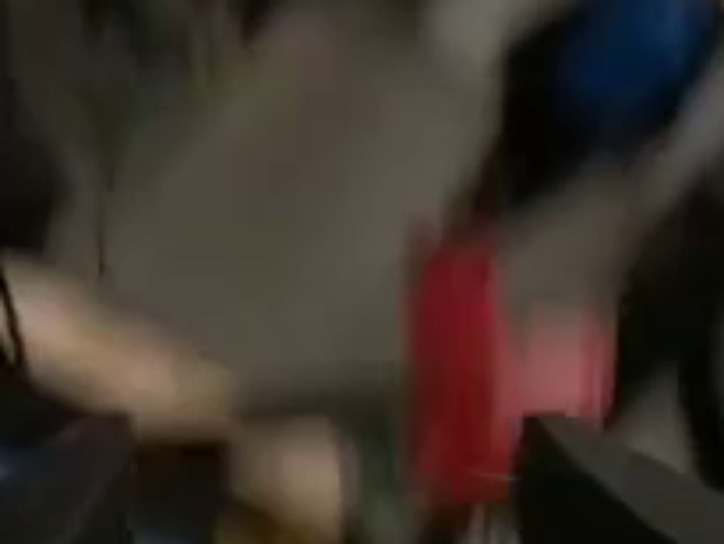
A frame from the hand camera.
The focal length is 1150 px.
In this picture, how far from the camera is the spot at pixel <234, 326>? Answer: 116 in
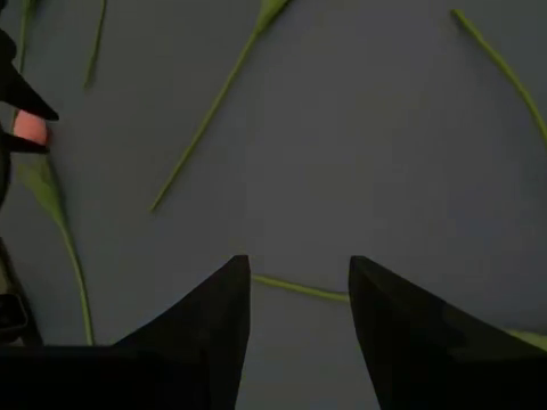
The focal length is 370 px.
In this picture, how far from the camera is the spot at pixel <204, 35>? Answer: 14 in
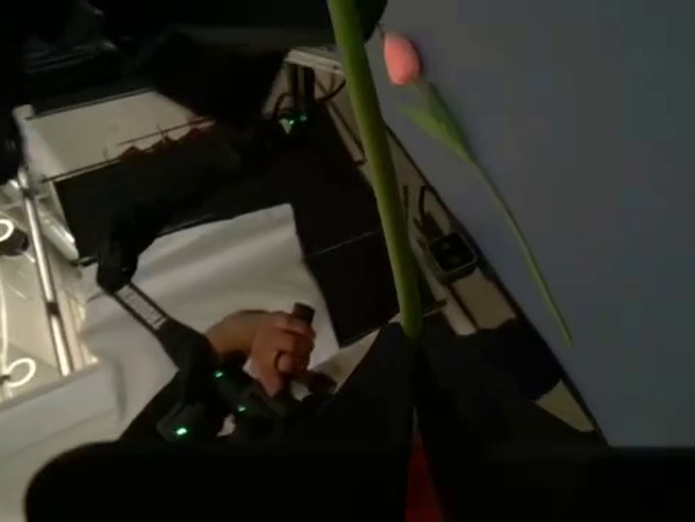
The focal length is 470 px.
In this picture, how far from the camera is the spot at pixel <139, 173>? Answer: 108 in
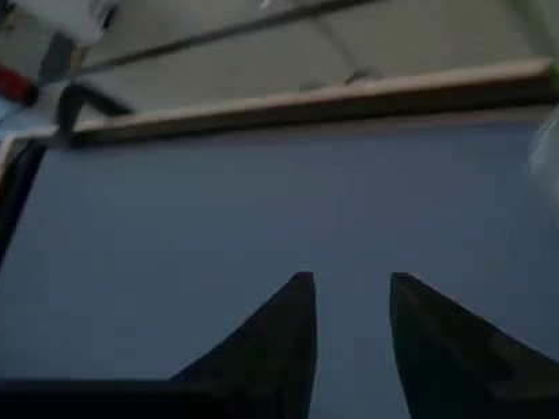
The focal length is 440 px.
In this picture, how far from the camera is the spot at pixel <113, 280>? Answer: 20 in
